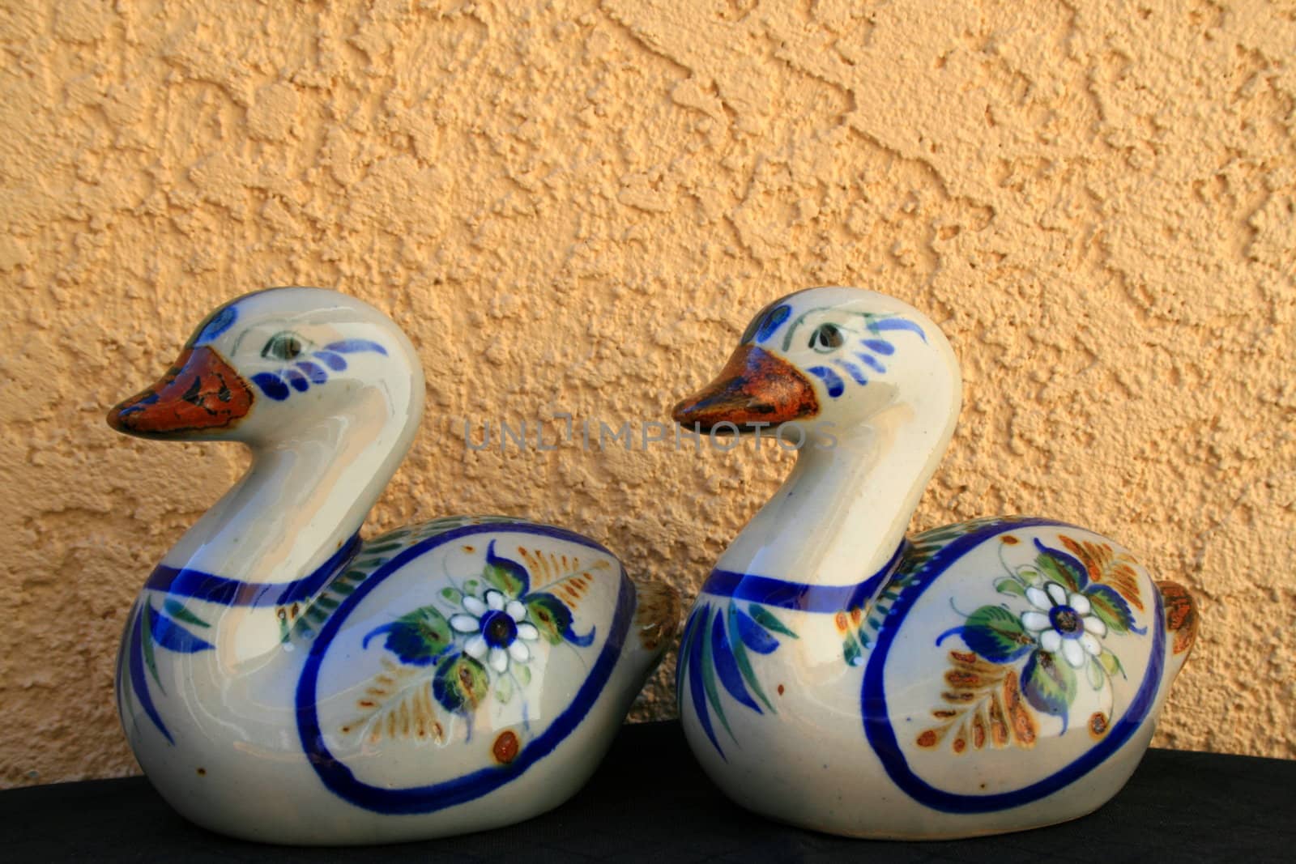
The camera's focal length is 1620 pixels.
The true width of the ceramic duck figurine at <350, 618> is 20.0 centimetres.
